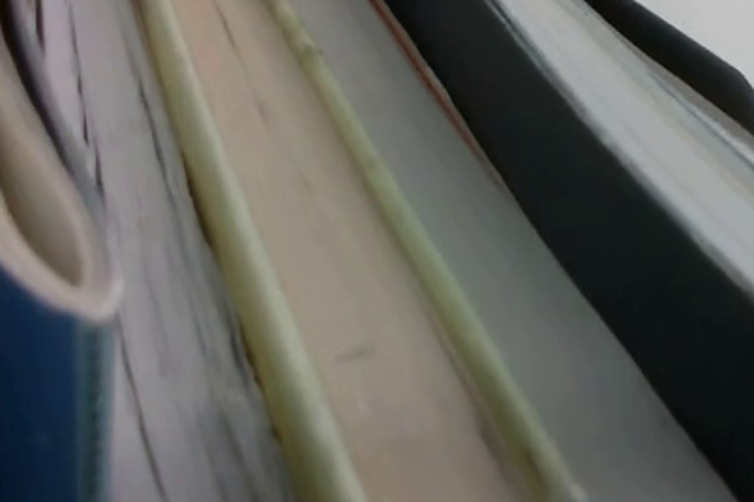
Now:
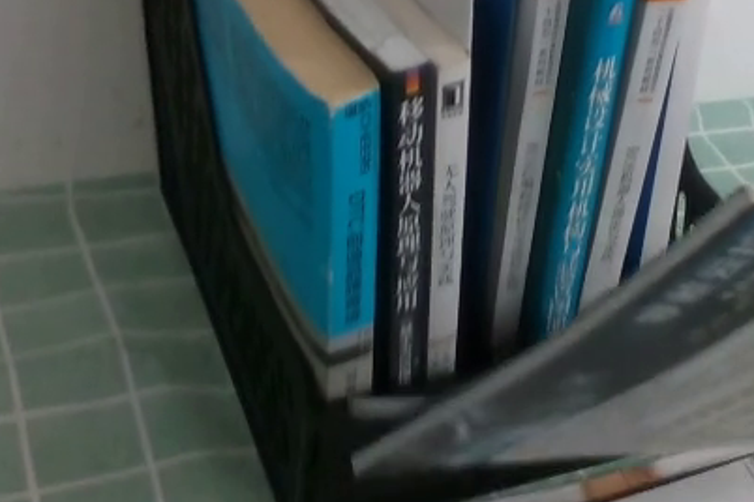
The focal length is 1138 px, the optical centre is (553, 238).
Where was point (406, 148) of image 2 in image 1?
out of view
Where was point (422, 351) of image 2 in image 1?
out of view
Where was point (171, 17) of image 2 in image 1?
out of view
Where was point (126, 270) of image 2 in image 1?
out of view
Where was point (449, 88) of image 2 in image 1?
out of view
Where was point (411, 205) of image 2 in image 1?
out of view
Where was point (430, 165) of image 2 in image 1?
out of view
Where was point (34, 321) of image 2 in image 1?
out of view
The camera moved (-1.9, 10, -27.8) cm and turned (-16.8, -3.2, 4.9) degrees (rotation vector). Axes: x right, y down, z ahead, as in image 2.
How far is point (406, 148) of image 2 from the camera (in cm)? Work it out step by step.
Match in image 1: out of view, so can't triangulate
Estimated depth ≈ 37.4 cm
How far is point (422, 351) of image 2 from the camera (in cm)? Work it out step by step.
Match in image 1: out of view, so can't triangulate
Estimated depth ≈ 45.6 cm
